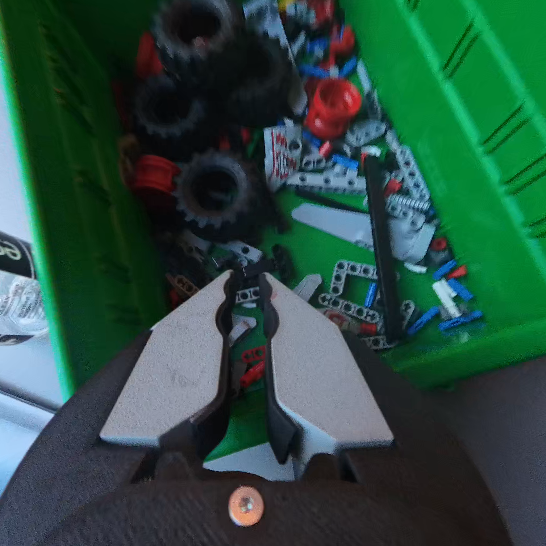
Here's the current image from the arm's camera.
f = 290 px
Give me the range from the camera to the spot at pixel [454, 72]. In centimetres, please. It's about 16.9 cm away.
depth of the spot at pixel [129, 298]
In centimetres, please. Depth: 14.5 cm.
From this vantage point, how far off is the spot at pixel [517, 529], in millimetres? Looks like 162 mm.
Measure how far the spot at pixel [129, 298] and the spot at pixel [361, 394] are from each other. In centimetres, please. They're about 12.2 cm apart.
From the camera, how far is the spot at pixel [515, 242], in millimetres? Around 157 mm.
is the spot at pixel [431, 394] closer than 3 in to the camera nope
